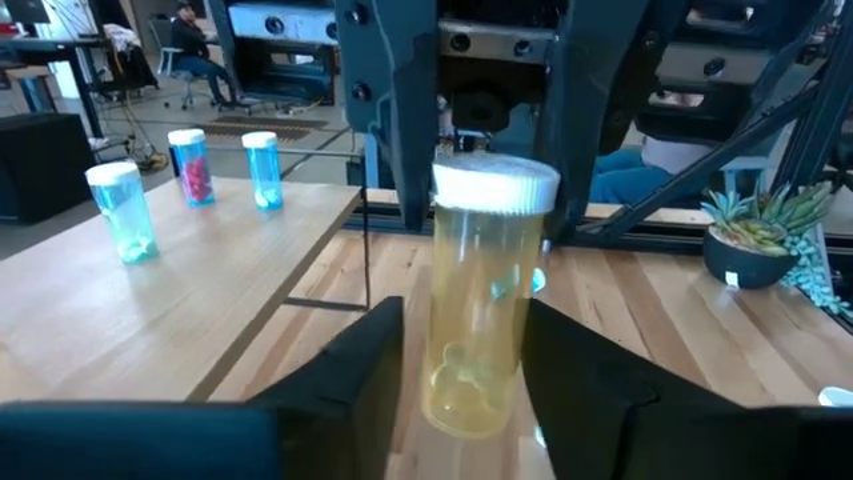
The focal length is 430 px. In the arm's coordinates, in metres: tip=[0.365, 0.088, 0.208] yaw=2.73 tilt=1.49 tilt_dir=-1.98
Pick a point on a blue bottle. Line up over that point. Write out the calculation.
Blue bottle: at (113, 179)
Where the gripper would land: below the picture
Error right in the picture ≈ -0.206 m
Error up in the picture ≈ 0.163 m
Picture right, in the arm's axes = (cos(yaw), sin(yaw)) = (cos(2.73), sin(2.73)) = (-0.916, 0.400)
Picture up, in the arm's axes = (-sin(yaw), cos(yaw)) = (-0.400, -0.916)
Move = error right * picture right + error up * picture up = -0.206 * (-0.916, 0.400) + 0.163 * (-0.400, -0.916) = (0.123, -0.232) m
New position = tip + move = (0.365, 0.088) + (0.123, -0.232) = (0.488, -0.144) m
Distance to move = sqrt(0.123^2 + (-0.232)^2) = 0.263 m
Lined up before moving (within 0.02 m)? 0.263 >= 0.02, so no
